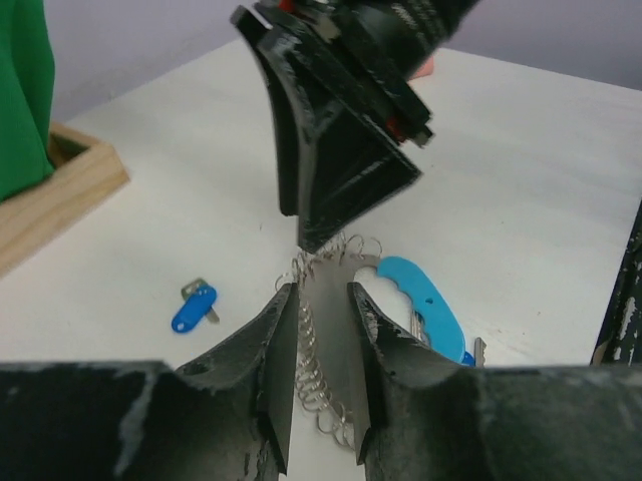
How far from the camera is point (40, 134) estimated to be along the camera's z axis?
1.261 ft

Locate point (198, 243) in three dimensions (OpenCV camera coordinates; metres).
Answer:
(-0.130, 0.003, 0.393)

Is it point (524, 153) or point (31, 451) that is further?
point (524, 153)

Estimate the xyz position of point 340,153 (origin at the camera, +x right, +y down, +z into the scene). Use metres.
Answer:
(0.007, -0.042, 0.193)

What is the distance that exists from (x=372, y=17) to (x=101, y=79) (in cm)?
59.8

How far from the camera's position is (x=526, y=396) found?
32 mm

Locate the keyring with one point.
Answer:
(313, 370)

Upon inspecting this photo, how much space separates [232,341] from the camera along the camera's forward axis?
91mm

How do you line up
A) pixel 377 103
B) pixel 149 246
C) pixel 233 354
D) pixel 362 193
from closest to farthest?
pixel 233 354
pixel 377 103
pixel 362 193
pixel 149 246

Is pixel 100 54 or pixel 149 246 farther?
pixel 100 54

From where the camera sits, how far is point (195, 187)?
45.3 cm

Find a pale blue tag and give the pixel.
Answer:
(426,301)

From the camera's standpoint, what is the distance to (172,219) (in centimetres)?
41.7

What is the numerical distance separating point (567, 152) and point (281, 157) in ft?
1.284

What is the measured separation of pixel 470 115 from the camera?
20.70 inches

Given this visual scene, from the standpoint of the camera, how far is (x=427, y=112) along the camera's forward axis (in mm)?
191

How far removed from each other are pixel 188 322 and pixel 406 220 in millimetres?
228

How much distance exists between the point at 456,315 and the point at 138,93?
582 millimetres

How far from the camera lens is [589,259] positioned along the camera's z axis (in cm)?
35.6
